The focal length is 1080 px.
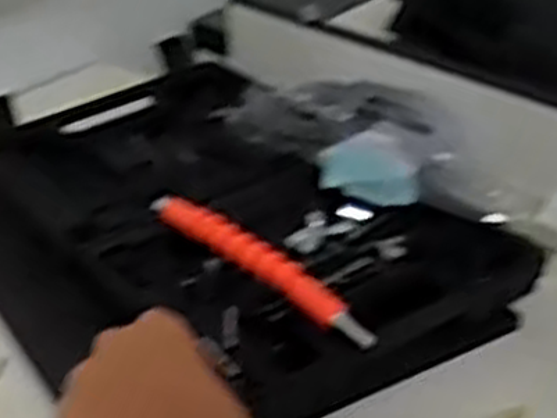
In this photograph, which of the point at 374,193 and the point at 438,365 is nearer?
the point at 438,365

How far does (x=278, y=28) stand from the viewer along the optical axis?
75.7cm

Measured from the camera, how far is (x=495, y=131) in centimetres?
65.1

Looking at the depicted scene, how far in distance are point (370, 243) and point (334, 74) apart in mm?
155

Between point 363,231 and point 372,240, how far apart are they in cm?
1.8

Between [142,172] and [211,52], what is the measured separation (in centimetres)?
29.8

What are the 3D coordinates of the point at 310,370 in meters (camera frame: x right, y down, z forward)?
(0.016, 0.080, 0.537)

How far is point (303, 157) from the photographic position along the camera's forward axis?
0.689 m

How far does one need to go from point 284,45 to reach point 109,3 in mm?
680

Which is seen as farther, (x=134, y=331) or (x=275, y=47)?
(x=275, y=47)

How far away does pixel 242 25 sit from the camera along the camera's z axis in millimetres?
779

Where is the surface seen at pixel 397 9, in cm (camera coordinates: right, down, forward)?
(9.5, -16.0, 87.8)

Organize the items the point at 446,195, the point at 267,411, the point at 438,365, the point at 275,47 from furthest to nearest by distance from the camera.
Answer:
1. the point at 275,47
2. the point at 446,195
3. the point at 438,365
4. the point at 267,411

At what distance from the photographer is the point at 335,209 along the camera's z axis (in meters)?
0.680

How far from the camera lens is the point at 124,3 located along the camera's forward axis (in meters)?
1.375

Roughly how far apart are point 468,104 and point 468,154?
32 mm

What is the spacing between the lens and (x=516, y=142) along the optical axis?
638 millimetres

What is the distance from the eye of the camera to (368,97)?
2.220ft

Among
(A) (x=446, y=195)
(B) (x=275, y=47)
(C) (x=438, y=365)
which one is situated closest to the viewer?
(C) (x=438, y=365)

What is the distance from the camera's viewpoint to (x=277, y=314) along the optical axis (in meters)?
0.569

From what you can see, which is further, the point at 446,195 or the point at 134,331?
the point at 446,195

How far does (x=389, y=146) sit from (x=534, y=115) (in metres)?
0.088

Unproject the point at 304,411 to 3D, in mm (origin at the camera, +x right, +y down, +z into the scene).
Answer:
(13, 101, 537)
